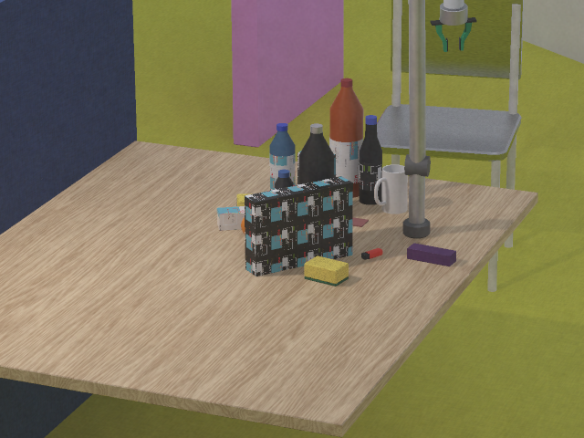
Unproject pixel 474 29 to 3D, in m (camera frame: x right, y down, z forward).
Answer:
(0.578, -0.601, 6.848)

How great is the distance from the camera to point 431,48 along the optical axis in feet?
22.647

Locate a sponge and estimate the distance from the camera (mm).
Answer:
(326,271), 5097 mm

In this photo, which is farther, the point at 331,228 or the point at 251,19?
the point at 251,19

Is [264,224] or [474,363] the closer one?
[264,224]

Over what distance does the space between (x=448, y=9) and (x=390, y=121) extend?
3.868 feet

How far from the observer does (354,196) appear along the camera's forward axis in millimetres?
5657

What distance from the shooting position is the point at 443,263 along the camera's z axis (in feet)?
17.102

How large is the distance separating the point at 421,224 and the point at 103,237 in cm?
79.5

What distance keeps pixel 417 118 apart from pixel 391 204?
0.346m

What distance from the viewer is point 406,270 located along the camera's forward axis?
5.187 metres

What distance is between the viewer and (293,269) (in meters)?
5.196

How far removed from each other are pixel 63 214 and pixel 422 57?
3.414 feet

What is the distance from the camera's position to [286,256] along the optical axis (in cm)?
518.2

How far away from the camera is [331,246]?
524.0cm

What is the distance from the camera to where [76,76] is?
224.40 inches

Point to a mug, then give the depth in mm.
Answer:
(392,190), 5521 mm

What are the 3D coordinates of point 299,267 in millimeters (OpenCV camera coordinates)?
(19, 118, 5207)
